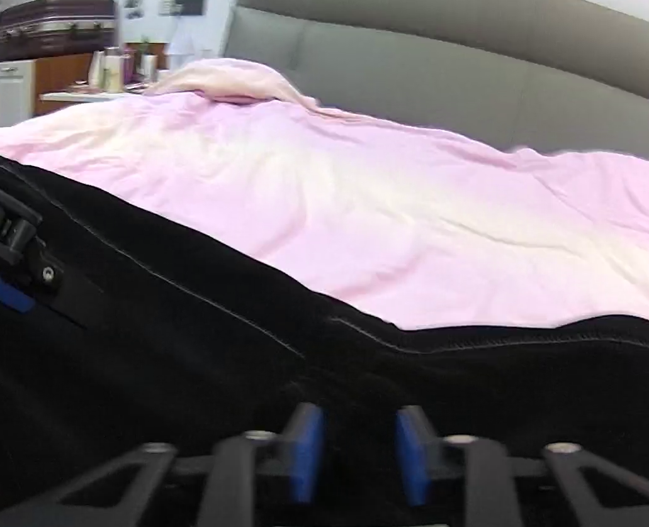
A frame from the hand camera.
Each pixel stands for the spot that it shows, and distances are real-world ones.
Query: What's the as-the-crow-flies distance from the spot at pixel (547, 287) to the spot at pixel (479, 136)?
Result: It's about 78.5 centimetres.
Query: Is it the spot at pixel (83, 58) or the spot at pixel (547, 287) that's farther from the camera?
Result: That's the spot at pixel (83, 58).
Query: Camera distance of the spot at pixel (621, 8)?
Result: Approximately 102.4 centimetres.
